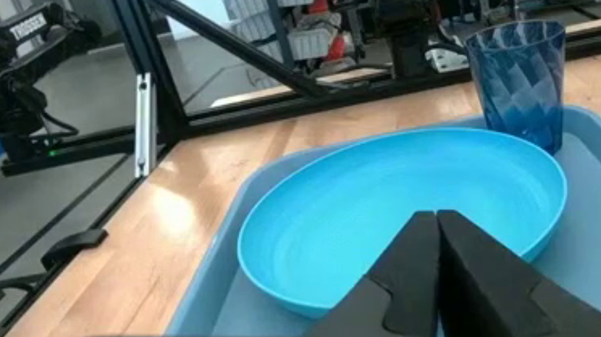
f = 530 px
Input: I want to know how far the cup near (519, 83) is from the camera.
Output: 0.409 m.
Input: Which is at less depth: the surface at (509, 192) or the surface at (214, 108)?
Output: The surface at (509, 192).
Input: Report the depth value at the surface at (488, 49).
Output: 0.407 m.
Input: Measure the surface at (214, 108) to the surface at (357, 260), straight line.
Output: 0.483 m.
